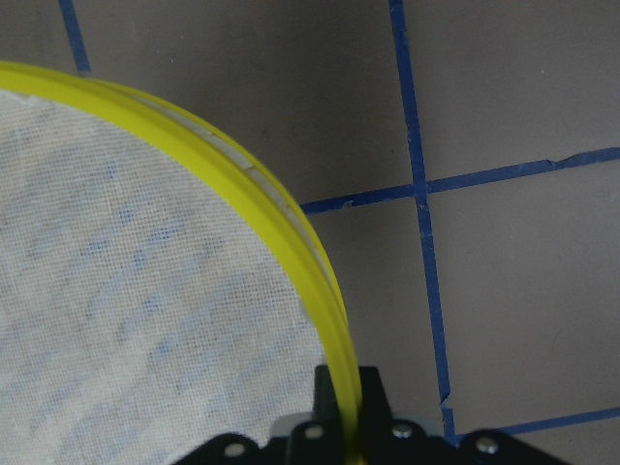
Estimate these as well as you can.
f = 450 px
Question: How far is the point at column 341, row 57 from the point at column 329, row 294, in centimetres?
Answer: Around 25.3 centimetres.

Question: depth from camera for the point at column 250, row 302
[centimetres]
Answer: Roughly 15.8 centimetres from the viewpoint.

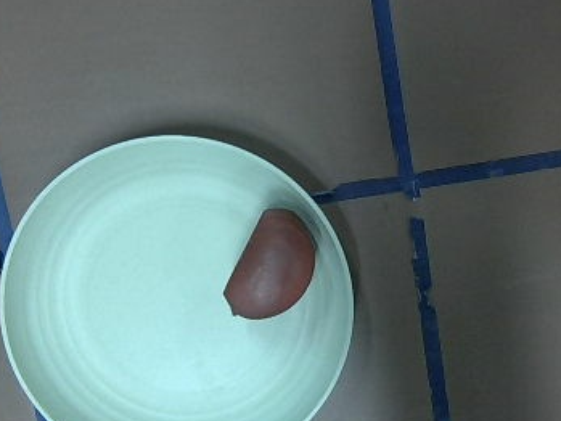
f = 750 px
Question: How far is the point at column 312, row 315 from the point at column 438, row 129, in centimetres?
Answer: Around 13.4 centimetres.

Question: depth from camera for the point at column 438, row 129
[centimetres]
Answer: Roughly 43.7 centimetres from the viewpoint.

